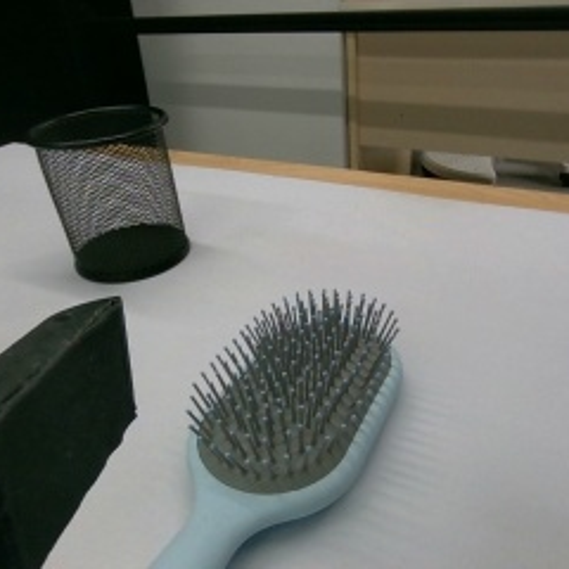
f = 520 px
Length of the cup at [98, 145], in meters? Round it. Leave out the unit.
0.12
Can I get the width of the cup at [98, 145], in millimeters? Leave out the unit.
76
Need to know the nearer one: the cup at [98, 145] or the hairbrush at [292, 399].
hairbrush
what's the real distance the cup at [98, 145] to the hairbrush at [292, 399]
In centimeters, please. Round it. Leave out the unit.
20
